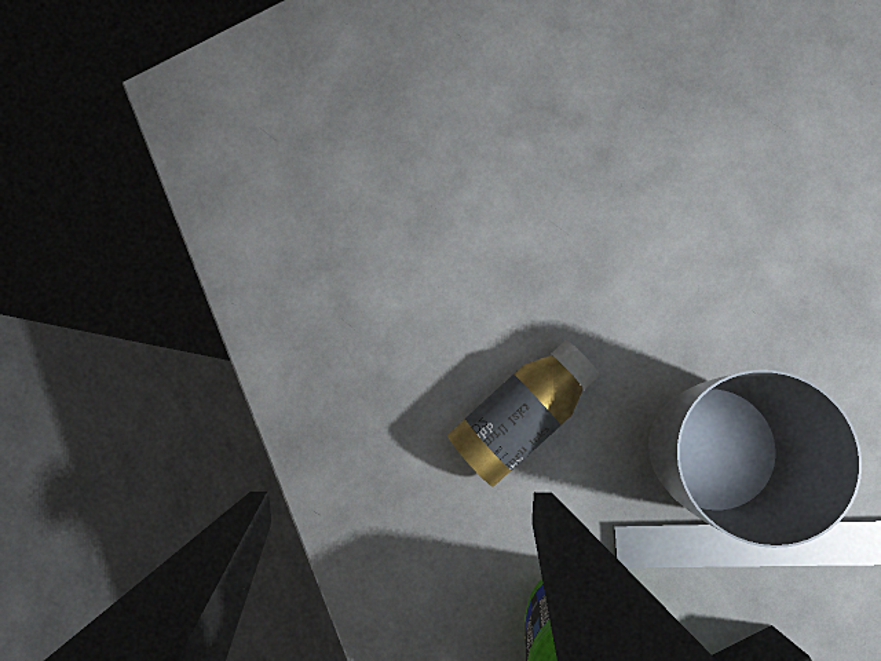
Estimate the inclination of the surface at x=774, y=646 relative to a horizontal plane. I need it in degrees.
About 90 degrees
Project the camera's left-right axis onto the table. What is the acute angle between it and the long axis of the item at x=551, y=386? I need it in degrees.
About 42 degrees
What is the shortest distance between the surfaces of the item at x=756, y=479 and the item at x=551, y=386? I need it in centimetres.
About 4 cm
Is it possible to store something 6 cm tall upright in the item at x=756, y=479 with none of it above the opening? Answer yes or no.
Yes
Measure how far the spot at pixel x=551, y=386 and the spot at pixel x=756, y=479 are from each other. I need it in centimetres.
About 14 cm
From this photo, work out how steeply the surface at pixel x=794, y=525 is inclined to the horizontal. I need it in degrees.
About 89 degrees
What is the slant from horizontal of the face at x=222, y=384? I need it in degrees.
About 90 degrees
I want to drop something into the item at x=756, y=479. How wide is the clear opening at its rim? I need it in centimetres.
About 8 cm
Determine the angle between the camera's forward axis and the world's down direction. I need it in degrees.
About 11 degrees
